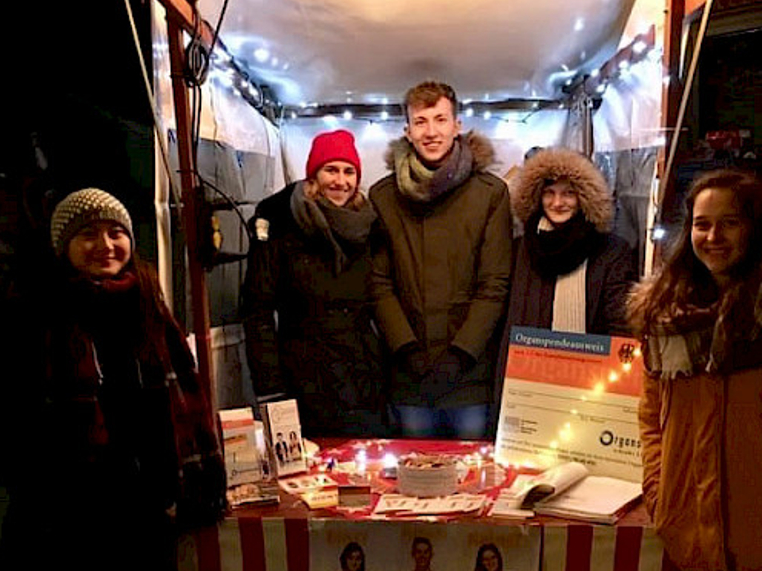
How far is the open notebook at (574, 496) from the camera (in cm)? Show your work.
Endpoints: (503, 489), (640, 498)
Real size ≈ 29.7 cm
Size in the image = √((640 - 503)² + (498 - 489)²) = 137 px
Focal length ≈ 860 px
Distance from the camera = focal length × real size / size in the image = 860 × 29.7 / 137 = 186.4 cm
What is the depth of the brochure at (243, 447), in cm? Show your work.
Endpoints: (239, 408), (248, 483)
Real size ≈ 17.6 cm
Size in the image = √((248 - 239)² + (483 - 408)²) = 76 px
Distance from the camera = focal length × real size / size in the image = 860 × 17.6 / 76 = 199.2 cm
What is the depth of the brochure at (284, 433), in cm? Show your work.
Endpoints: (277, 400), (291, 475)
Real size ≈ 18.5 cm
Size in the image = √((291 - 277)² + (475 - 400)²) = 76 px
Distance from the camera = focal length × real size / size in the image = 860 × 18.5 / 76 = 209.3 cm
